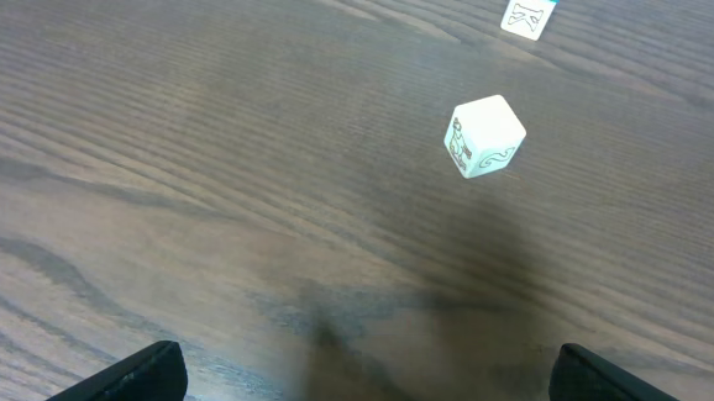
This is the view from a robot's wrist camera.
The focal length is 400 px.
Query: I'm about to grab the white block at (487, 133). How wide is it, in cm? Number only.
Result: 3.9
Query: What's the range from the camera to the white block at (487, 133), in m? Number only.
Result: 0.208
